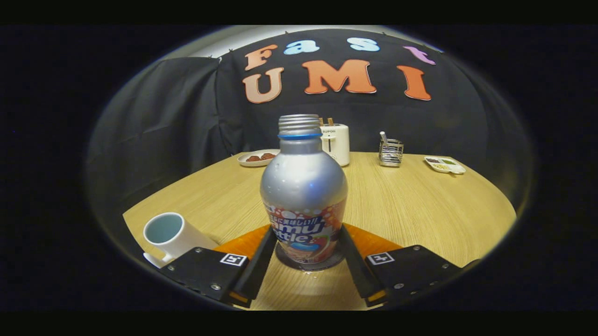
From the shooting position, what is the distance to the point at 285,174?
9.6cm

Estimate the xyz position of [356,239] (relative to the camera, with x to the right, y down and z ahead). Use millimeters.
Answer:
(44, 65, 107)

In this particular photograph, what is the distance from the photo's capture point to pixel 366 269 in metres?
0.062

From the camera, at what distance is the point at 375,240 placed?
9.9 centimetres

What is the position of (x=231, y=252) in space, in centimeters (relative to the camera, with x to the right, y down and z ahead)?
(-5.2, 6.7, 8.3)

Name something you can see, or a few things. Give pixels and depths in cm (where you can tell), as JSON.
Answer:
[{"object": "white cup", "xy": [164, 231]}, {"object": "silver bottle", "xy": [304, 187], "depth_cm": 9.2}, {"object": "round wooden table", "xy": [411, 210]}, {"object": "dark round coaster", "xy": [322, 267], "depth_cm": 14.0}, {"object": "white toaster", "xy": [336, 143]}, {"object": "small divided dish", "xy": [444, 164]}]

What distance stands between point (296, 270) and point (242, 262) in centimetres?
11.2

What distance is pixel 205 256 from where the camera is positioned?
0.062 meters

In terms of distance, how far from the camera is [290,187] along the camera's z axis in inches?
3.68

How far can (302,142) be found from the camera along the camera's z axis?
0.095 metres

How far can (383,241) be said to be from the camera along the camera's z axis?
0.093 meters

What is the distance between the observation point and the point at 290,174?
0.095m
